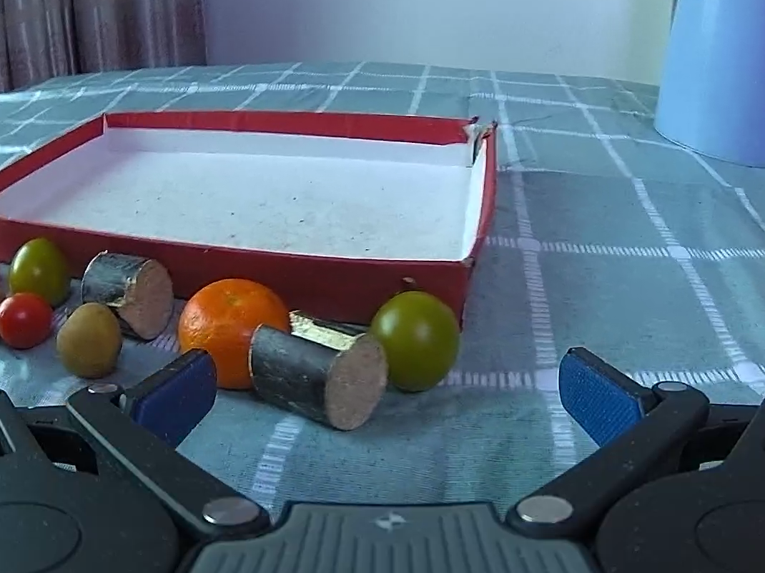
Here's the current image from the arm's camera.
For my lab report, what is the width of the green tomato?
1: 17.8 cm
2: 2.8 cm
3: 9.7 cm
4: 5.2 cm
2
What's the z-distance of the blue kettle from the camera?
1: 21.0 cm
2: 39.4 cm
2
What is the depth value of the green tomato?
1: 38.0 cm
2: 80.3 cm
3: 17.9 cm
3
Based on this photo, what's the distance between the cylinder at (320,376) and the green tomato at (417,340)?
1: 3.9 cm
2: 7.7 cm
1
